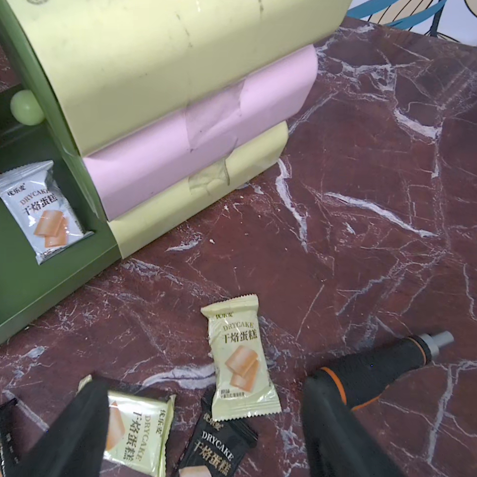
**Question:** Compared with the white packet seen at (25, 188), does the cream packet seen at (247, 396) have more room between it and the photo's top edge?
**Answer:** yes

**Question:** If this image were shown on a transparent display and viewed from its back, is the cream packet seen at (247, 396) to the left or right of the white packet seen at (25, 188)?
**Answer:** left

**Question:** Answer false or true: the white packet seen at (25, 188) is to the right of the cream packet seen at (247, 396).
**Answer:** false

